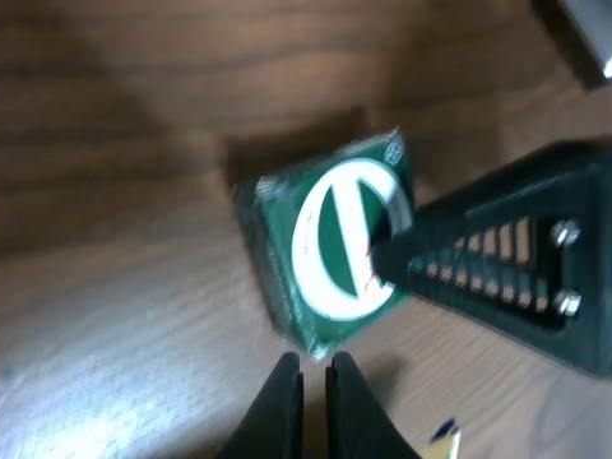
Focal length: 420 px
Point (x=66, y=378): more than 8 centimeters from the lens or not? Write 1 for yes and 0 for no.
1
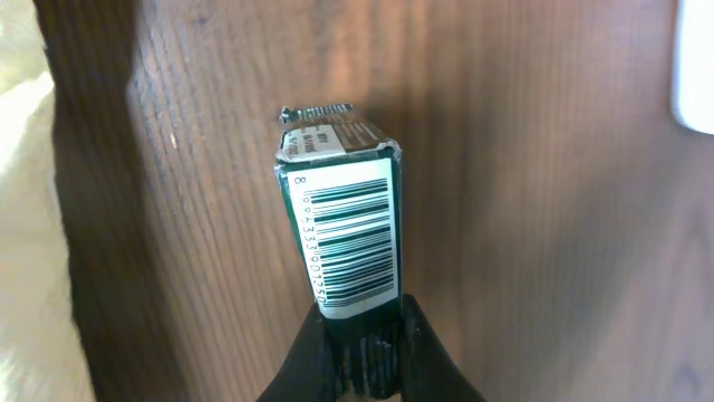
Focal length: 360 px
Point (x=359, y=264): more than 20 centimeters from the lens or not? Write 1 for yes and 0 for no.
0
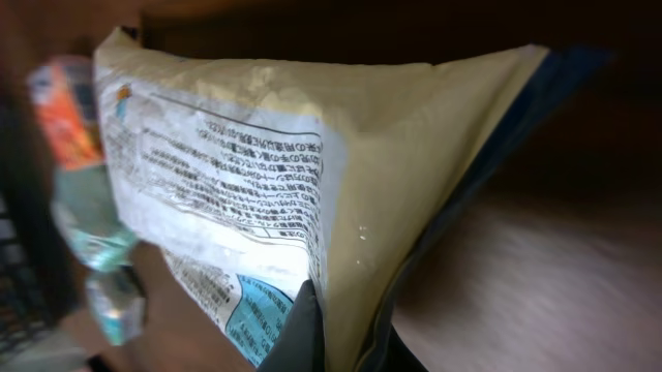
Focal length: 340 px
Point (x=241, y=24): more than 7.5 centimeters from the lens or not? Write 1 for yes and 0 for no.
1
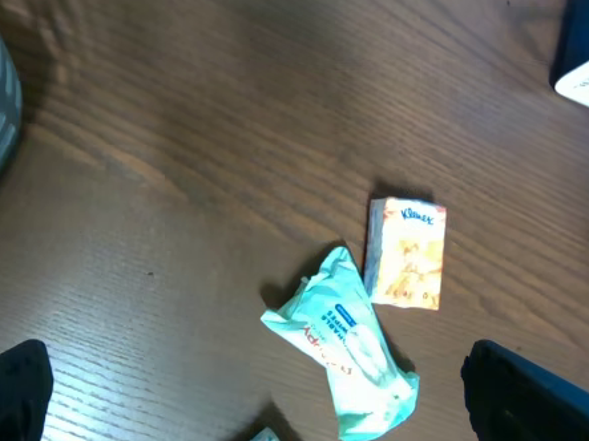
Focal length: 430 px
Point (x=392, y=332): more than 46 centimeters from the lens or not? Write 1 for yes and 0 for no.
0
